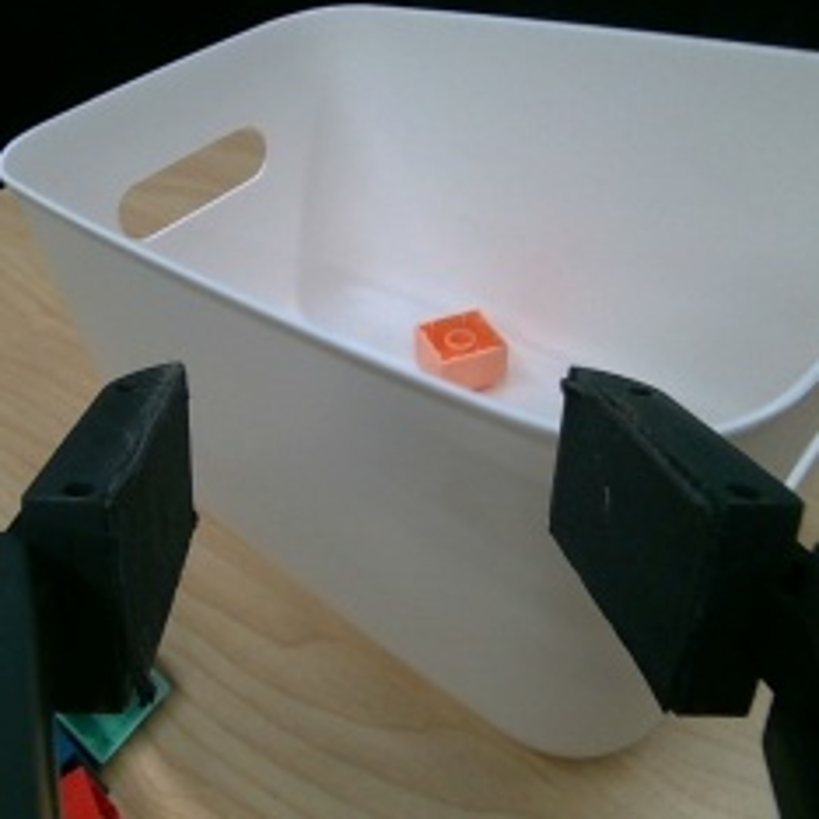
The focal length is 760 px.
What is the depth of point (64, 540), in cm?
7.2
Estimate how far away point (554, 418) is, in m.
0.325
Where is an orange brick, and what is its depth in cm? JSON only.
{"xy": [460, 348], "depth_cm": 33.1}
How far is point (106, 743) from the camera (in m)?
0.246
